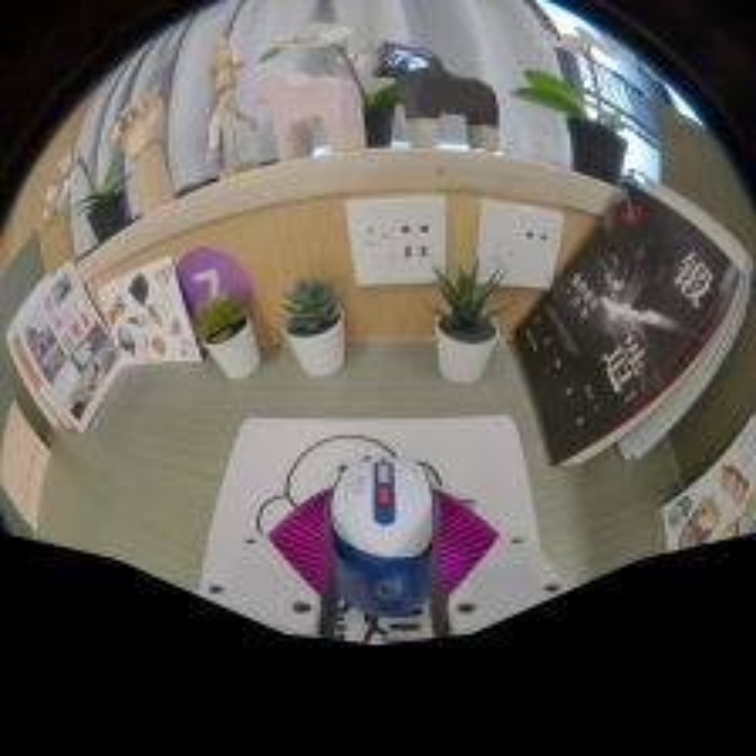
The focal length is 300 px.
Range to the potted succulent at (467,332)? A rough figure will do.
Estimated at 264 mm.
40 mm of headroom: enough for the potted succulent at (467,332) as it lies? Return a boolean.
False
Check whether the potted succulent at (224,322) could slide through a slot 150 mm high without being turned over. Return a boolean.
True
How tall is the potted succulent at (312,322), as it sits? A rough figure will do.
Its top is 92 mm up.
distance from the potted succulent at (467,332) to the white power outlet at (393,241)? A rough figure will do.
It's about 108 mm.
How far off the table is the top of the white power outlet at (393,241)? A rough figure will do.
Its top is 158 mm up.
